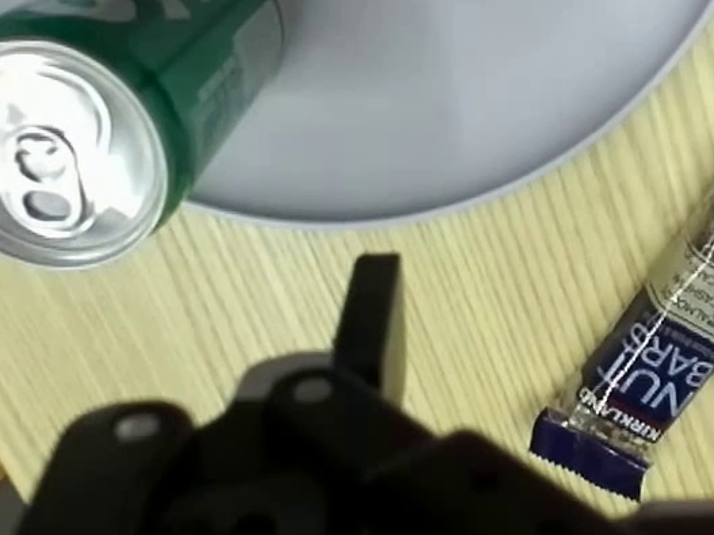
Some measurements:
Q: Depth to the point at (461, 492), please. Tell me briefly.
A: 3.6 in.
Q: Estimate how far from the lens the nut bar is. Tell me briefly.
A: Maybe 12.0 in.
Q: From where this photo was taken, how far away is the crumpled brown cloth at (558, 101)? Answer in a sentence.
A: I can't find the crumpled brown cloth in this picture.
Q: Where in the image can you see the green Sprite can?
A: (191, 38)
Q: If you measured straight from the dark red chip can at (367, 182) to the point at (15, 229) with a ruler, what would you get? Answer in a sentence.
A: The camera can't see the dark red chip can from here.
